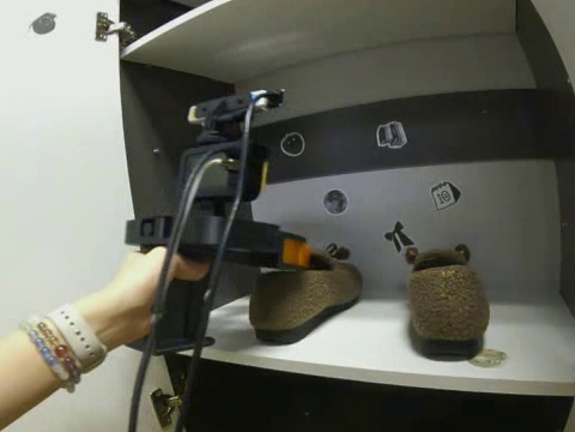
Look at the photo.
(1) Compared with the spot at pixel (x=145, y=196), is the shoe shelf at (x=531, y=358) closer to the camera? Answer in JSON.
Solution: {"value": true}
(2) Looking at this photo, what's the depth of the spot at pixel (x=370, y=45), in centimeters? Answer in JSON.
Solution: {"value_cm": 55.2}
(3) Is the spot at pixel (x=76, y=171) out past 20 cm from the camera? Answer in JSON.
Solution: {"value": true}
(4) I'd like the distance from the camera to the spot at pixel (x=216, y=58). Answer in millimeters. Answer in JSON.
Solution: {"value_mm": 562}
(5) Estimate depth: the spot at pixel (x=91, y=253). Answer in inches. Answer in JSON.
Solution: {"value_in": 15.3}
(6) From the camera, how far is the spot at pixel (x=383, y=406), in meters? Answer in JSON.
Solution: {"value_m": 0.504}
